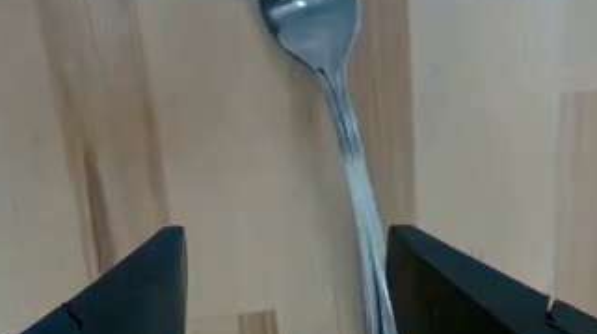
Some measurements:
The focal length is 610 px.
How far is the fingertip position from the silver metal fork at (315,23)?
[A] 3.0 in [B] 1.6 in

[A]

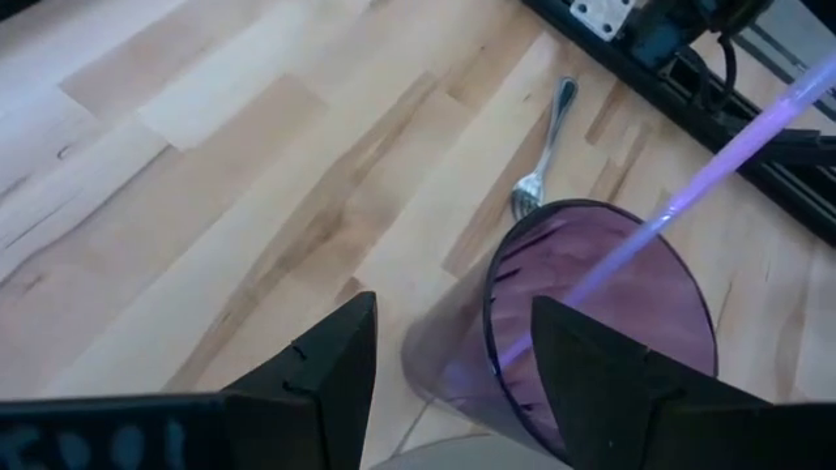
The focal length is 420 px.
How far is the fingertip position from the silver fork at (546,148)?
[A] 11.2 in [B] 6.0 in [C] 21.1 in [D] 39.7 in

[A]

